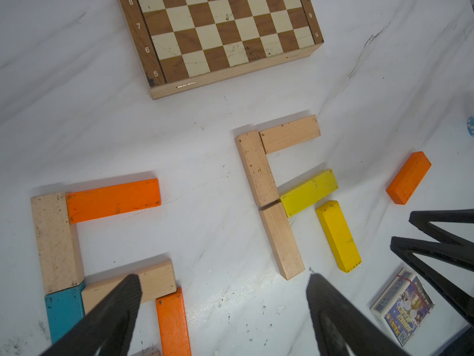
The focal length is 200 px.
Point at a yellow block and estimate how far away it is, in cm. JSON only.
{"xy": [331, 217], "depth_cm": 27.6}
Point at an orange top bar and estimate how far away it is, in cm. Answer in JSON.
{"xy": [171, 313], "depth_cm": 21.7}
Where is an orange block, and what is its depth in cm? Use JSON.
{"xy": [92, 204], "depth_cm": 20.6}
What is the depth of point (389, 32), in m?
0.345
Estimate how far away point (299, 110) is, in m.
0.290
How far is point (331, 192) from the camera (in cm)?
27.8
